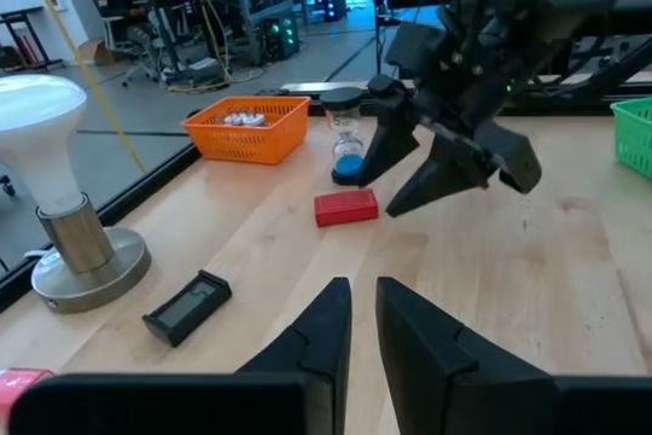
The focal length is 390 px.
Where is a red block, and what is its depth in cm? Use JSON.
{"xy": [342, 207], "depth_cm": 38.0}
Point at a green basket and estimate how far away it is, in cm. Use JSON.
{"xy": [651, 125], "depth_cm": 34.6}
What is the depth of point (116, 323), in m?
0.32
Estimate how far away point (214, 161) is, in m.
0.55
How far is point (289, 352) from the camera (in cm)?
6.4
